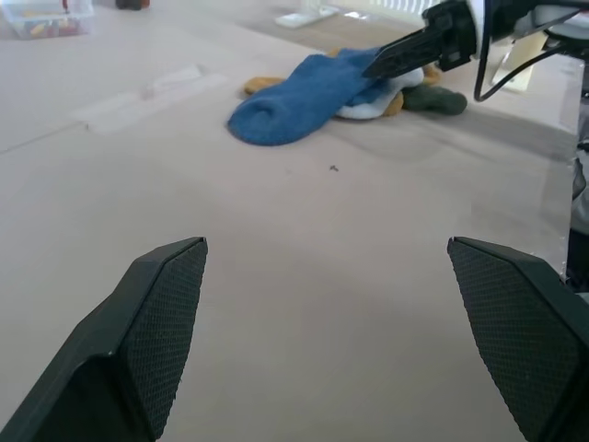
[request] Taking the point at (471,166) as the closer one, how much farther is the point at (339,62) in cm? Answer in JSON.
[reply] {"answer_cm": 6.2}
[request] Taking the point at (163,341) as the closer one, how much farther is the point at (268,122) in cm? Answer in JSON.
[reply] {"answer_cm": 24.4}
[request] Taking the point at (570,164) as the closer one, how much farther is the point at (145,14) in cm? Answer in JSON.
[reply] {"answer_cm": 23.6}
[request] From this vantage point, how far off is the point at (512,338) in cm? Answer in JSON.
[reply] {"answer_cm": 7.3}
